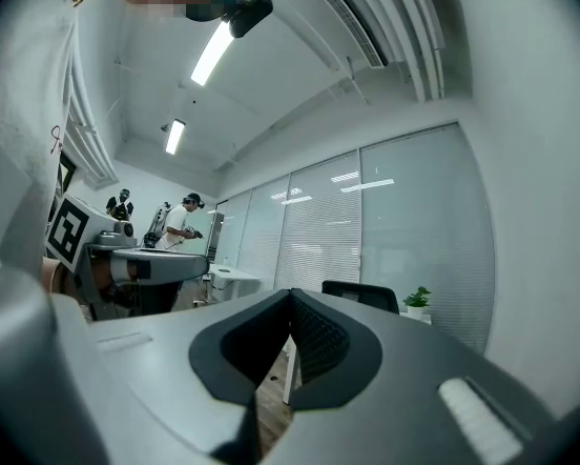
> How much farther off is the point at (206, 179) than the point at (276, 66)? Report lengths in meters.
3.15 m
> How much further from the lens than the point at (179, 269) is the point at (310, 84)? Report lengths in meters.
1.71 m
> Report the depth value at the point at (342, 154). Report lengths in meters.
1.85 m
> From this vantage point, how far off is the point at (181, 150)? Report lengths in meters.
3.83 m
